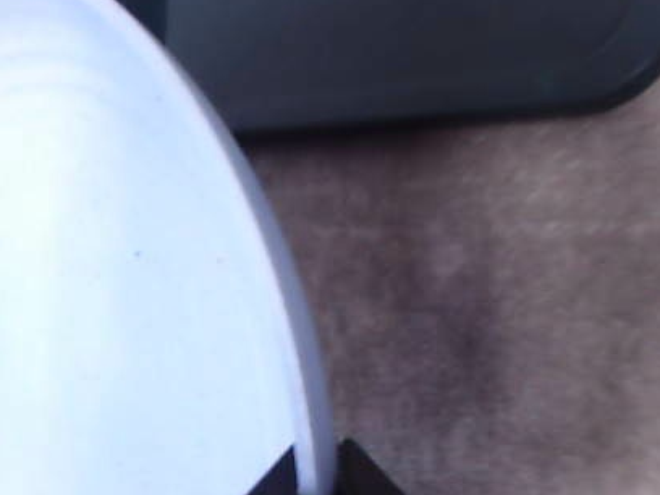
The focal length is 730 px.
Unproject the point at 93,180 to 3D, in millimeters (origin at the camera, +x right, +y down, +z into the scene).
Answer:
(-51, -14, 159)

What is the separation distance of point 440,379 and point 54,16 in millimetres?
130

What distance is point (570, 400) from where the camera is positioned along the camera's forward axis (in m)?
0.18

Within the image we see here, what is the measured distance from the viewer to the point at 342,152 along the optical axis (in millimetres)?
235

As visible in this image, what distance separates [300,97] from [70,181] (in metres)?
0.10

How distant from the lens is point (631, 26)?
0.18 m

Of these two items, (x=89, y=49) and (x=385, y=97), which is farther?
(x=385, y=97)

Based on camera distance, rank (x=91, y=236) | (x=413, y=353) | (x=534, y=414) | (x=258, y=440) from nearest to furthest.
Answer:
(x=258, y=440), (x=91, y=236), (x=534, y=414), (x=413, y=353)

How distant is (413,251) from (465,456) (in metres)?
0.06

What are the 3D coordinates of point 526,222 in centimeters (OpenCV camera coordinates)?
(5.2, -0.7, 19.7)

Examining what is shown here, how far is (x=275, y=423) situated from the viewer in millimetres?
127

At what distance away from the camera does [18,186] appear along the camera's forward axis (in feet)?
0.58

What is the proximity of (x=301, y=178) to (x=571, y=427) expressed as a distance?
0.379 feet

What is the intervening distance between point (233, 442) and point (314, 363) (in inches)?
1.80

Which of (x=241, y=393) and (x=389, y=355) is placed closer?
(x=241, y=393)

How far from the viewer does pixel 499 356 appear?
0.19 meters

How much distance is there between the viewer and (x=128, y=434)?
0.522 ft

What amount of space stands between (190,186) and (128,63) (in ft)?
0.09

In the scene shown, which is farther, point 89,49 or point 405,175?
point 405,175

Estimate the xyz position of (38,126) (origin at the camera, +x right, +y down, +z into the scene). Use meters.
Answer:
(-0.066, -0.027, 0.168)

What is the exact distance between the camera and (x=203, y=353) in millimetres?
140

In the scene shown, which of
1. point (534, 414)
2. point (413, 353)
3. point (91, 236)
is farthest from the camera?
point (413, 353)

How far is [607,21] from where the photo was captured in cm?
19.0
